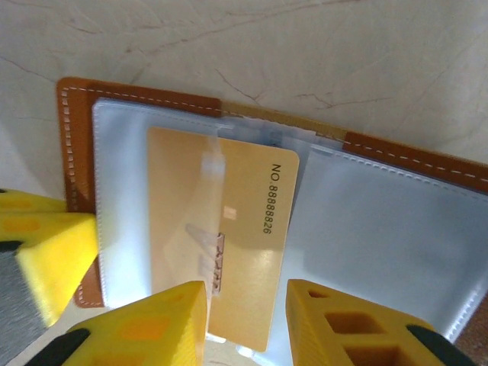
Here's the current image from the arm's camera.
1. Panning which way, left or right, would bring the holder seen at (77, 100) through the centre of the view before it exits?
left
2. If the photo were rotated 180 degrees, which side would the holder seen at (77, 100) end up on, left or right?
right
